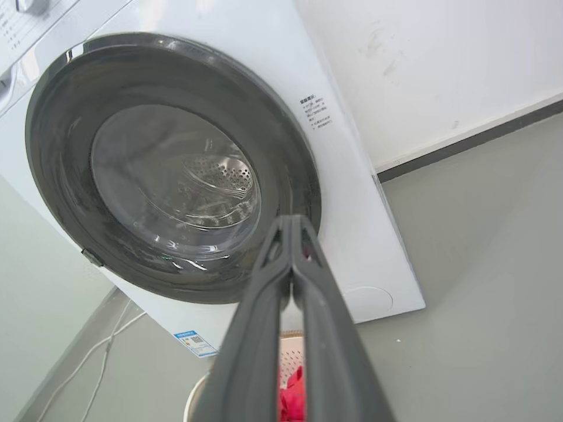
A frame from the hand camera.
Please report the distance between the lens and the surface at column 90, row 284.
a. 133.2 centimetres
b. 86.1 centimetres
a

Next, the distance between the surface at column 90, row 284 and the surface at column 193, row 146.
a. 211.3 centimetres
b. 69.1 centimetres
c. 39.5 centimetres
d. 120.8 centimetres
d

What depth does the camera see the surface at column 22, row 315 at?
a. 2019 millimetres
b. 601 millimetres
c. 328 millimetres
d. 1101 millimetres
d

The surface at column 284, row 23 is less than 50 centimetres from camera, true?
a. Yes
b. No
a

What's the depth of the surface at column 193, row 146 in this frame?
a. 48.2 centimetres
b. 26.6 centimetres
a

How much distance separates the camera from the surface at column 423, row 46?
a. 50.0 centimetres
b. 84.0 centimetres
b

